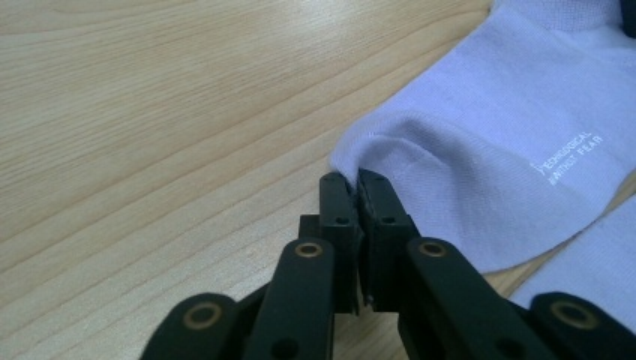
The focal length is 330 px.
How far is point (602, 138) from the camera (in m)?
0.11
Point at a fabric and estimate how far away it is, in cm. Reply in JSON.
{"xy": [497, 140], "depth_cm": 11.2}
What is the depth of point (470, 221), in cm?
9.7
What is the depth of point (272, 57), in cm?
14.5
